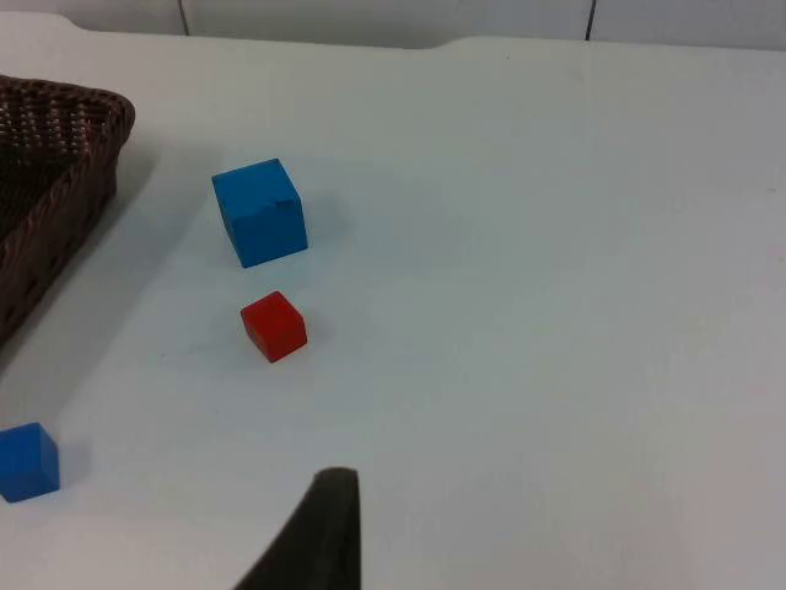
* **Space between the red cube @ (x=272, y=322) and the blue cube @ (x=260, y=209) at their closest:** 5.4 centimeters
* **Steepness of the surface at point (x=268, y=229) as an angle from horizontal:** 86 degrees
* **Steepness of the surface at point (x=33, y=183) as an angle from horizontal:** 1 degree
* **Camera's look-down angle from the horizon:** 48 degrees
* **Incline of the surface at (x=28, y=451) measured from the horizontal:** 6 degrees
